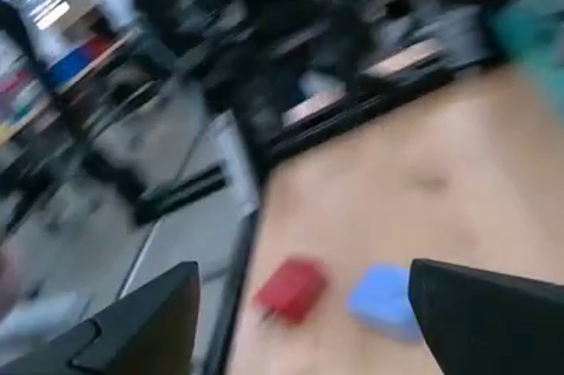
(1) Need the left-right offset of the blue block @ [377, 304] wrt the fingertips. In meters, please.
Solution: Right by 0.070 m
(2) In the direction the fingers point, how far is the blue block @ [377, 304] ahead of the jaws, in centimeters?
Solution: 19.0 cm
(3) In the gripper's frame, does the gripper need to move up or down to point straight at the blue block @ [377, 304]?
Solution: Down
